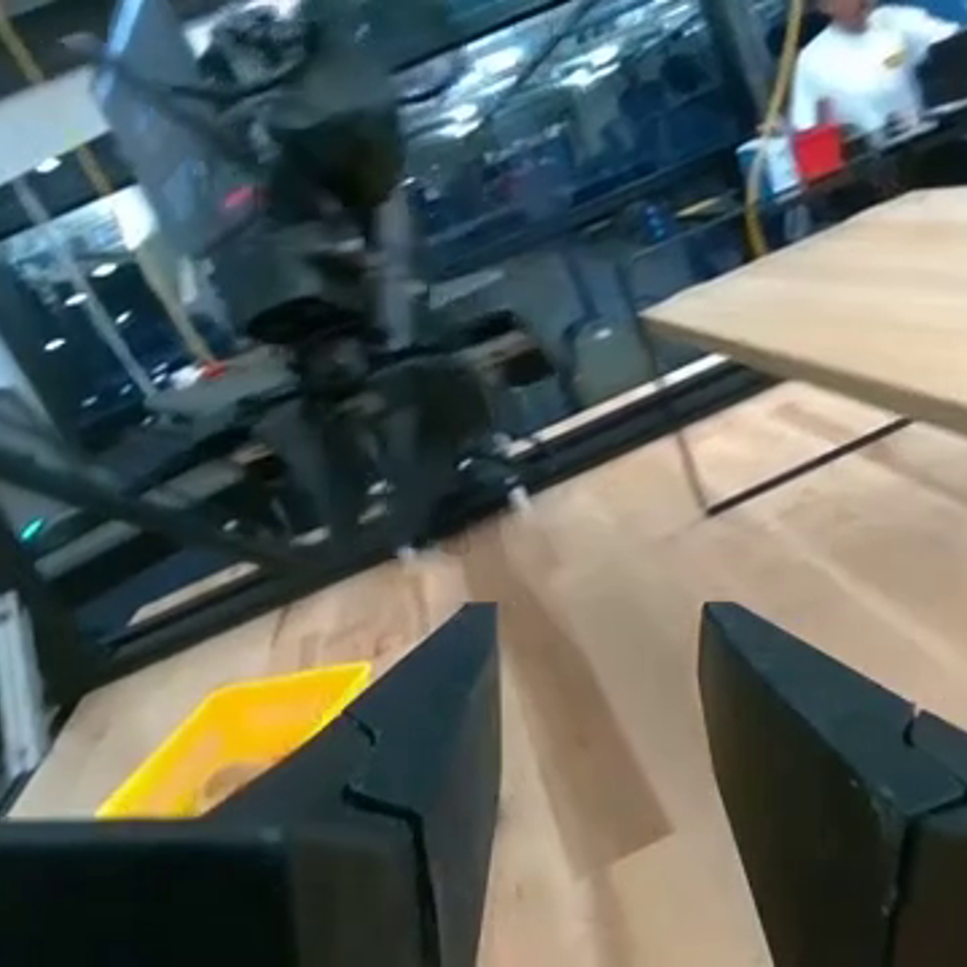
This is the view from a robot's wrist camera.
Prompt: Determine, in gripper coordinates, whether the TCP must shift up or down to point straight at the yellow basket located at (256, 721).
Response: down

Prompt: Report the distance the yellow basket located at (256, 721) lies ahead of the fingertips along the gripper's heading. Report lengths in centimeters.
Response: about 31.2 centimeters

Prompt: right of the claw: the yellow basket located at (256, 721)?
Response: no

